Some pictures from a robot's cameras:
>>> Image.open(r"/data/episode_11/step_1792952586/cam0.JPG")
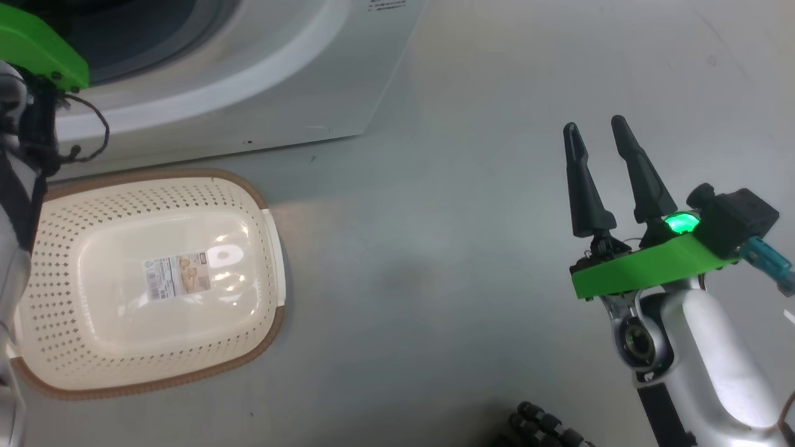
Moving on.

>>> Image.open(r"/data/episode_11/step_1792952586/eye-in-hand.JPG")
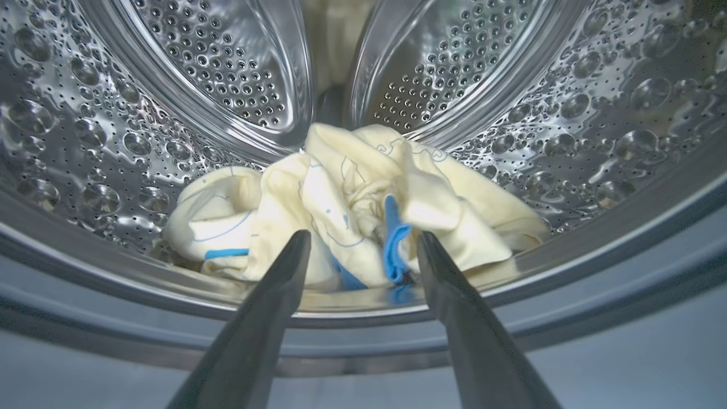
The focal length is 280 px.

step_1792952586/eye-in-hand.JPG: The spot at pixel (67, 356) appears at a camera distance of 108 millimetres.
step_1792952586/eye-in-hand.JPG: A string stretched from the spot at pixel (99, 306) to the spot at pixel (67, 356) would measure 25 millimetres.
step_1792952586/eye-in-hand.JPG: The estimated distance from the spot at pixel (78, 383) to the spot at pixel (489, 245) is 195 millimetres.
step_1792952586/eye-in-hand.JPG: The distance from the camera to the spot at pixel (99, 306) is 128 millimetres.
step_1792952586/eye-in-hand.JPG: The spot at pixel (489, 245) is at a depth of 148 millimetres.
